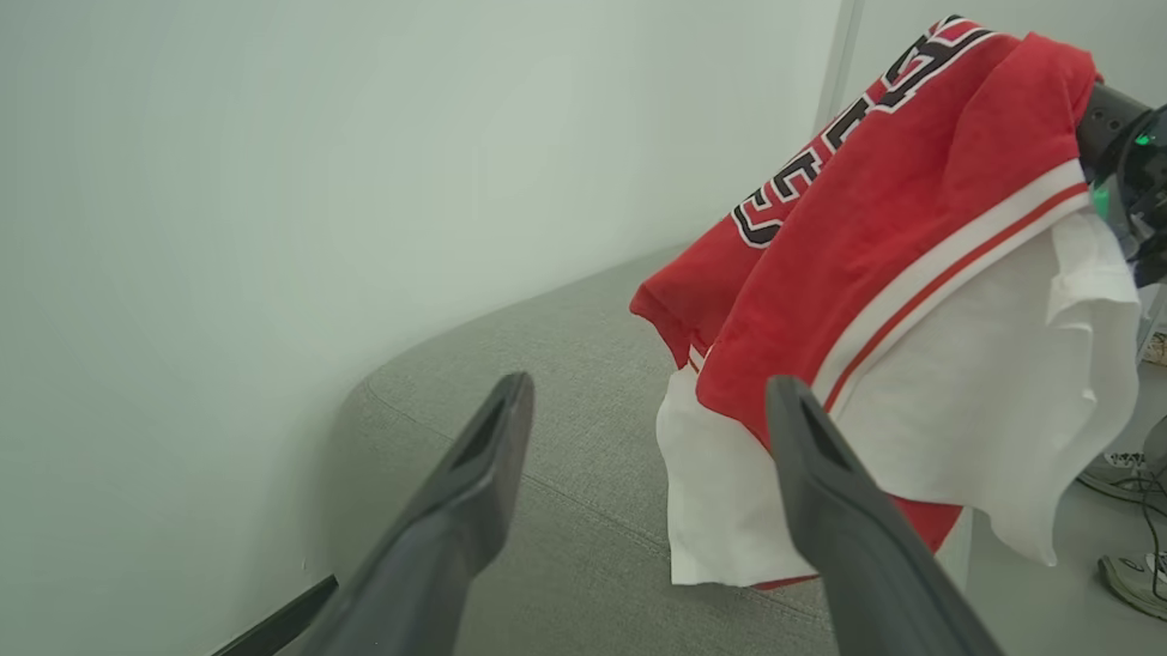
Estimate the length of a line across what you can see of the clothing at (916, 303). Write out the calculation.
True span ~ 19.8 cm
Edges: (666, 342), (1126, 271)
Span in pixels = sqrt((1126 - 666)**2 + (342 - 271)**2) = 465 px
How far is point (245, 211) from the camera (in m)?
0.424
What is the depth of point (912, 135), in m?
0.212
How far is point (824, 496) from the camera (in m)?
0.086
